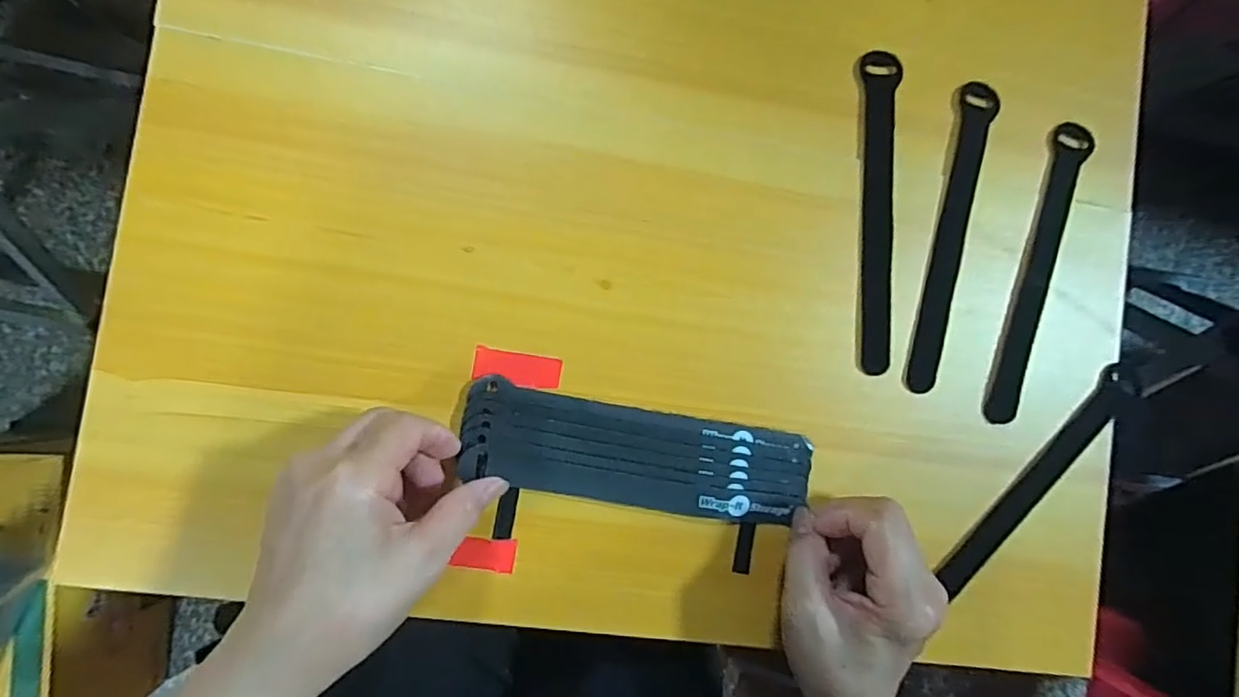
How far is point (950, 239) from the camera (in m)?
0.36
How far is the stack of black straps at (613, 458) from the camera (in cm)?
33.3
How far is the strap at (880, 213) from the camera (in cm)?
35.7
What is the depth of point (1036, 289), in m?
0.36
